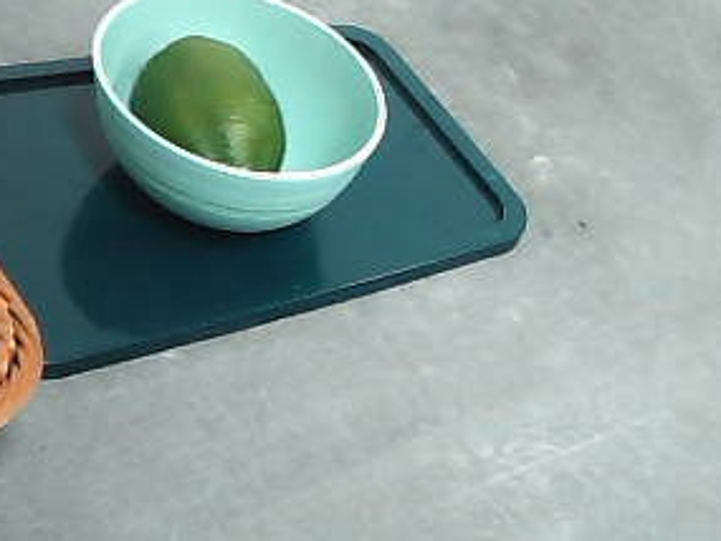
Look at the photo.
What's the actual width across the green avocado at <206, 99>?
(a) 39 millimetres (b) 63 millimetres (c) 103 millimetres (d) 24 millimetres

b

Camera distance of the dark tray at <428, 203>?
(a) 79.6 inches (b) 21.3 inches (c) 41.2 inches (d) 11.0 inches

b

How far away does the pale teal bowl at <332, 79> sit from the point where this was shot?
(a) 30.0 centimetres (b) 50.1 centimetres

b

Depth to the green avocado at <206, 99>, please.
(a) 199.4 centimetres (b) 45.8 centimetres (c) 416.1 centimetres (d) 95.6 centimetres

b

